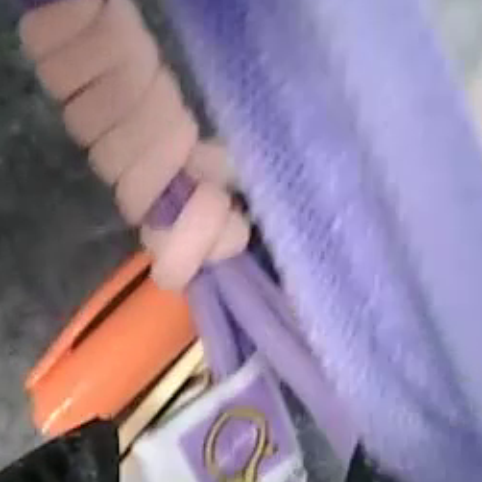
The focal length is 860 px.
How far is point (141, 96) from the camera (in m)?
0.127
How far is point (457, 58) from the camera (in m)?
0.147
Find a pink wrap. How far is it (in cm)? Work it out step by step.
Pixel: (125, 104)
Opposite edges: (64, 1), (215, 257)
Apparent size = √((215 - 64)² + (257 - 1)²) = 297 px
Real size ≈ 4.3 cm
Distance from the camera = focal length × real size / apparent size = 860 × 4.3 / 297 = 12.5 cm
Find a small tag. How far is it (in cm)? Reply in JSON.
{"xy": [231, 477], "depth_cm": 13.0}
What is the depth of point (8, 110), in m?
0.139
